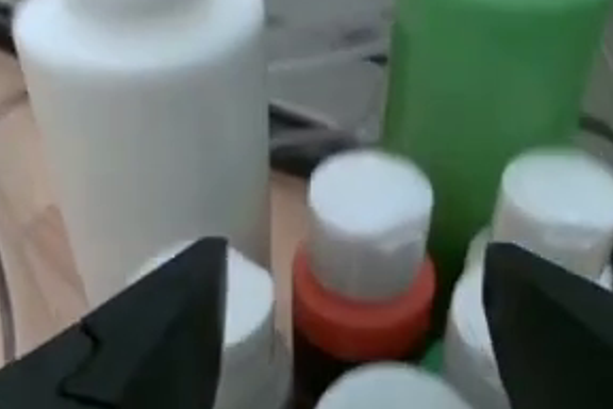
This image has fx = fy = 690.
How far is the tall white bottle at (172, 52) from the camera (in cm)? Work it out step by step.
Actual size ≈ 4.5 cm
Edges: (28, 85), (265, 31)
Size in pixels = √((265 - 28)² + (85 - 31)²) = 243 px
Depth = focal length · actual size / size in pixels = 690 · 4.5 / 243 = 12.8 cm
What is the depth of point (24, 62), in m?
0.13
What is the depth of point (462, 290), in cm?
13.0
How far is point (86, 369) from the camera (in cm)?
6.5
